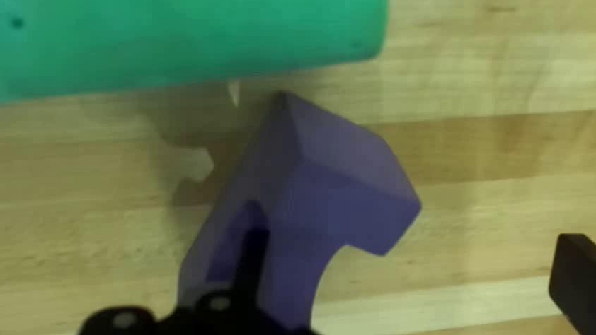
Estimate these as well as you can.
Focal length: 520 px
distance from camera to point (302,169) (centimeters)?
I'd say 12.4cm.

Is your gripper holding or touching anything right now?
A dark gripper part at the bottom overlaps the purple block, but it isn't clear whether it is touching or holding it.

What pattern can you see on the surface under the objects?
Wood grain in light and darker strips

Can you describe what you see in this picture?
A purple block with a curved cutout lies on a light wooden surface, with a green object along the top, a black object at the right edge and dark gripper parts at the bottom.

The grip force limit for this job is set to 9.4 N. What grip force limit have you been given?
9.4 N

Is the curved notch at (316,201) out past 8cm from the camera? Write 1 for yes and 0 for no.
1

